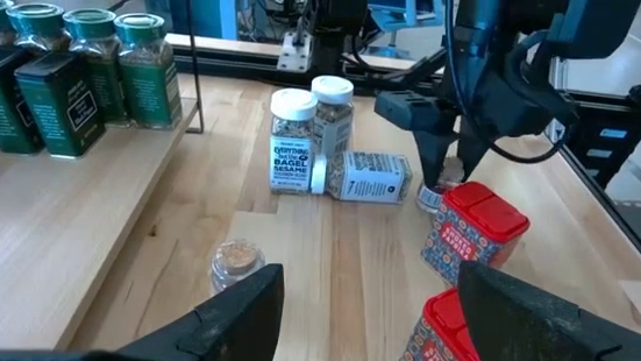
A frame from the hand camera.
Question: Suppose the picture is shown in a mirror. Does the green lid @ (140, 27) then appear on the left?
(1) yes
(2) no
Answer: (2)

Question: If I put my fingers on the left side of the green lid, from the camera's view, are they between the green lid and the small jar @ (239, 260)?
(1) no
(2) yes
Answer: (1)

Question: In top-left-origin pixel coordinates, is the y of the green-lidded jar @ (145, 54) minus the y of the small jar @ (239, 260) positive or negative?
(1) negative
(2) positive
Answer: (1)

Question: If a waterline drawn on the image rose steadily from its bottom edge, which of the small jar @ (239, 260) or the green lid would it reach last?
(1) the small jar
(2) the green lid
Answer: (2)

